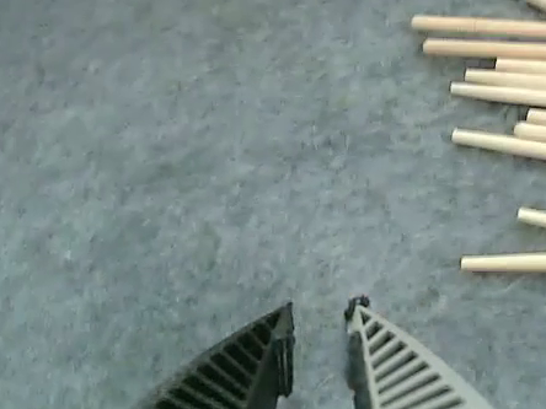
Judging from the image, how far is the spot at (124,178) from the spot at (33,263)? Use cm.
5.5 cm.

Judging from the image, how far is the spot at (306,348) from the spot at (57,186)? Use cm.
15.2 cm.

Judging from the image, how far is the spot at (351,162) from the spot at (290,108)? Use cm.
4.0 cm.

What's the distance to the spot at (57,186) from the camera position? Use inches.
10.7 in.

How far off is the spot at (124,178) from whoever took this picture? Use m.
0.257 m.

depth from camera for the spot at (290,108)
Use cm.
23.8 cm.

